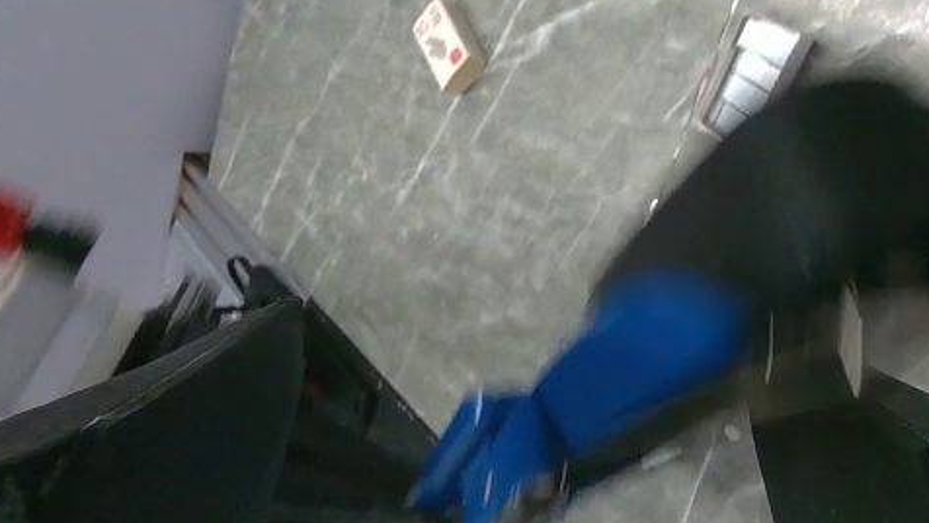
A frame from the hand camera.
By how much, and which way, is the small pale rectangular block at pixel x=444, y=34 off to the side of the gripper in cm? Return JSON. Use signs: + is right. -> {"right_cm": -6.0}
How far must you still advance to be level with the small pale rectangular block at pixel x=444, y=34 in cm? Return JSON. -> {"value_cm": 30.7}
